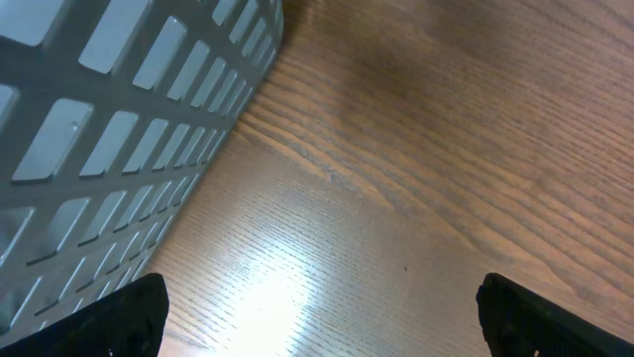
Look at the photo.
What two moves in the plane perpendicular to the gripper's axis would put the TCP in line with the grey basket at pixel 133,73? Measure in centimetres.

6.0 cm left, 5.7 cm up

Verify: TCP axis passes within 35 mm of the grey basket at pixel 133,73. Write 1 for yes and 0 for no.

0

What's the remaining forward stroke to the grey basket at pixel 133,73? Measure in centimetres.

about 3.8 cm

